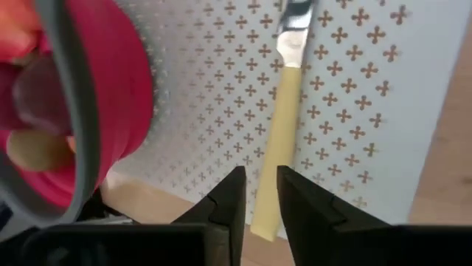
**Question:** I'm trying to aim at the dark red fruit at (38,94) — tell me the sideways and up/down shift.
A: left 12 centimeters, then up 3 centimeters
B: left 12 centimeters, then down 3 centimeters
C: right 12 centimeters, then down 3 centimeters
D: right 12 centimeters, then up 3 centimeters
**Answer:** A

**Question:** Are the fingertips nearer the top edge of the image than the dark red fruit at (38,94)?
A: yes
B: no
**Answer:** B

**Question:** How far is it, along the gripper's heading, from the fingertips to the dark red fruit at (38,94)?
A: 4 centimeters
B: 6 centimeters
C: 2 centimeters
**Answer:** A

